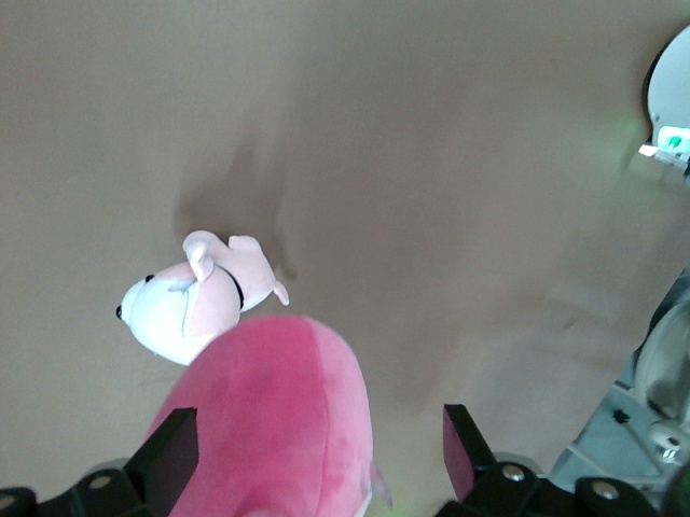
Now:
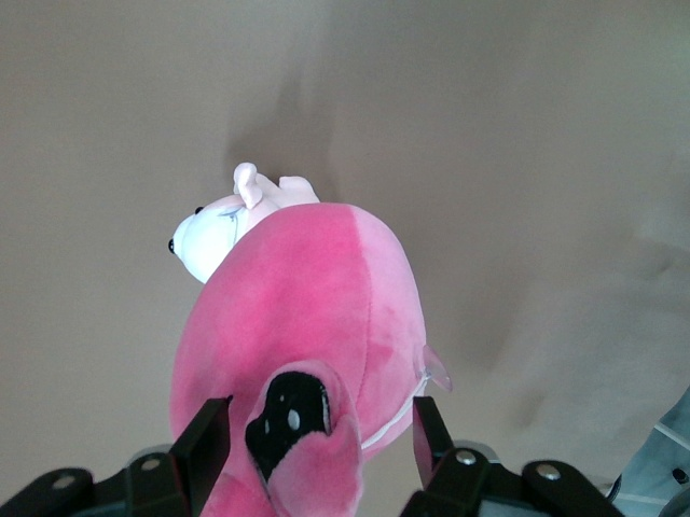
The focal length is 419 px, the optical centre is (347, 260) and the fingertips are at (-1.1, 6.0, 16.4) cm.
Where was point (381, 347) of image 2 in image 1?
[334, 477]
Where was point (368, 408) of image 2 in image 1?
out of view
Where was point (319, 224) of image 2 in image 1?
[283, 351]
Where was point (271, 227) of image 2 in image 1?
[236, 350]
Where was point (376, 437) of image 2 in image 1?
out of view
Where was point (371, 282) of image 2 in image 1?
[328, 416]
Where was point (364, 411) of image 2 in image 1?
out of view
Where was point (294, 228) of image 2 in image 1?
[259, 354]
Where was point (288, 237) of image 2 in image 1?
[253, 365]
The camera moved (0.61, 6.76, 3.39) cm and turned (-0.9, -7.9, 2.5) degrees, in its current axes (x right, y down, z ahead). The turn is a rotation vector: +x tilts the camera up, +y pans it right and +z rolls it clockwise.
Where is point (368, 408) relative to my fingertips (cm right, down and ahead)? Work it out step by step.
Match in image 1: out of view, so can't triangulate
Estimated depth ≈ 15.0 cm
Right of the camera = (x - centre x) × depth / focal length = (368 - 347) × 15.0 / 419 = 0.8 cm
Down from the camera = (y - centre y) × depth / focal length = (408 - 260) × 15.0 / 419 = 5.3 cm
From the fingertips = (right, down, depth) - fingertips = (0.8, 5.3, 15.0) - (-1.1, 6.0, 16.4) = (1.9, -0.7, -1.4) cm
Between the fingers? yes
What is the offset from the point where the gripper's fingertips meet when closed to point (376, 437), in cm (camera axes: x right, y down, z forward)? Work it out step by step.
Match in image 1: out of view, so can't triangulate
Estimated depth ≈ 15.4 cm
Right of the camera = (x - centre x) × depth / focal length = (376 - 347) × 15.4 / 419 = 1.1 cm
Down from the camera = (y - centre y) × depth / focal length = (437 - 260) × 15.4 / 419 = 6.5 cm
From the fingertips = (right, down, depth) - fingertips = (1.1, 6.5, 15.4) - (-1.1, 6.0, 16.4) = (2.2, 0.5, -1.0) cm
Between the fingers? maybe
